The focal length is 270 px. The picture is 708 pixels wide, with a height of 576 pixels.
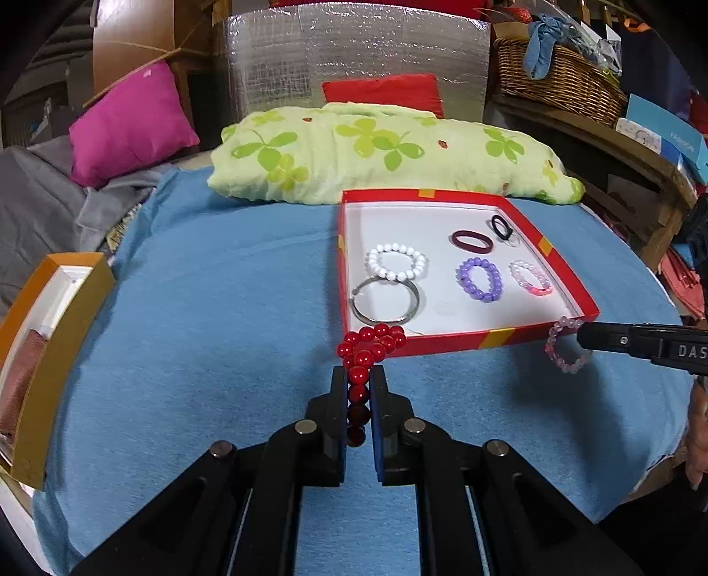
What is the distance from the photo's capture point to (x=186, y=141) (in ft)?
1.684

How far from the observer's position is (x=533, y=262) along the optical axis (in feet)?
0.962

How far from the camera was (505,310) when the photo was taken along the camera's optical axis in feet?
0.790

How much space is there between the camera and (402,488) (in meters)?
0.146

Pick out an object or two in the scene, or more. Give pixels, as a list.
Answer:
- silver bangle (385, 299)
- orange-edged box (58, 332)
- white bead bracelet (397, 263)
- black hair tie (501, 226)
- purple bead bracelet (479, 278)
- dark maroon band (471, 241)

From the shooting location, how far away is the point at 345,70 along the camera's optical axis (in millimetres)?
696

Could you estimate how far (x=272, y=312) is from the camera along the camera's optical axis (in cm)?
25.3

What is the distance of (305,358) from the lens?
218mm

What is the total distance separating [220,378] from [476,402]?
0.684ft

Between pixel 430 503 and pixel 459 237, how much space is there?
1.078ft

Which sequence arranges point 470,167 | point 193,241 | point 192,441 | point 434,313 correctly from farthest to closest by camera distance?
point 470,167 > point 193,241 > point 434,313 > point 192,441

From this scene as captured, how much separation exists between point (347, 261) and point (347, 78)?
867mm

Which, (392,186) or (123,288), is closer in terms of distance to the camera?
(123,288)

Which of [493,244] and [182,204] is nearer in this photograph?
[493,244]

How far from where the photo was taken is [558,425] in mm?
160

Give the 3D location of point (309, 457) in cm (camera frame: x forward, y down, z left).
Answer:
(7.3, 4.7, 1.4)

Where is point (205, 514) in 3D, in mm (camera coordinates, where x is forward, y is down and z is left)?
(42, 49, 35)

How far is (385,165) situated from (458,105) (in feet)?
2.397
